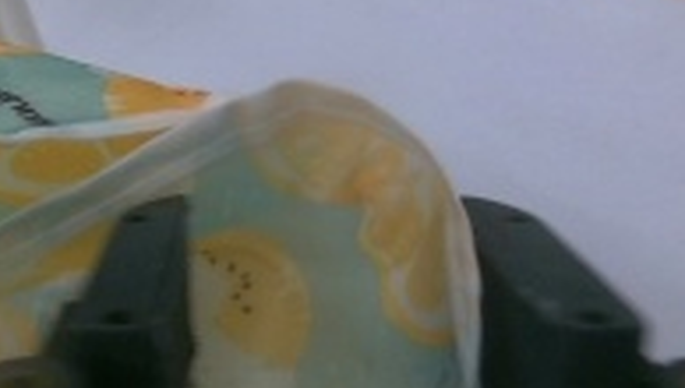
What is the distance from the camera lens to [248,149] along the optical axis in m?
0.13

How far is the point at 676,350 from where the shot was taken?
0.20 metres

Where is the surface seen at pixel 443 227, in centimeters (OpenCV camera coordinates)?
(1.3, 0.5, 10.6)

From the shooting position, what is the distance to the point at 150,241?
0.09m

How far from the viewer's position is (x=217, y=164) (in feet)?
0.42

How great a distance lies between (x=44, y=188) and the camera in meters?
0.11

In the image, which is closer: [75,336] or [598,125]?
[75,336]

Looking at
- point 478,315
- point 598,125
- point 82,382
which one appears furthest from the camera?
point 598,125

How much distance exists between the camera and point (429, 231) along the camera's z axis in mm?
110

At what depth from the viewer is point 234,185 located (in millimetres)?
129

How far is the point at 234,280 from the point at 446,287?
36 millimetres

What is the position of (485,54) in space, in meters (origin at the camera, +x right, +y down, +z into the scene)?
(0.050, -0.050, 0.284)

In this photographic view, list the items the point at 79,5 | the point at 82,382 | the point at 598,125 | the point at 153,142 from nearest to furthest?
the point at 82,382, the point at 153,142, the point at 598,125, the point at 79,5

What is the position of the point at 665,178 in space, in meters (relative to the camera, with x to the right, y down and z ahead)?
(0.094, -0.005, 0.238)

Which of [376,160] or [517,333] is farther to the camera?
[376,160]

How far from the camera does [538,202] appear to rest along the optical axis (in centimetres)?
23.7

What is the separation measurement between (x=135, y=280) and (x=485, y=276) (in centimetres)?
4.0

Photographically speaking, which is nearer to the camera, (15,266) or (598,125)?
(15,266)

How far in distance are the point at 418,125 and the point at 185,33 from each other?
11.1 cm

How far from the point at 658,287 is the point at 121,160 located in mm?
154

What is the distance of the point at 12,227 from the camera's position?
11.0cm

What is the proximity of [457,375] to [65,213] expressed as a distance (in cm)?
6.3

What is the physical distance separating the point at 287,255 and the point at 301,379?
0.076 feet
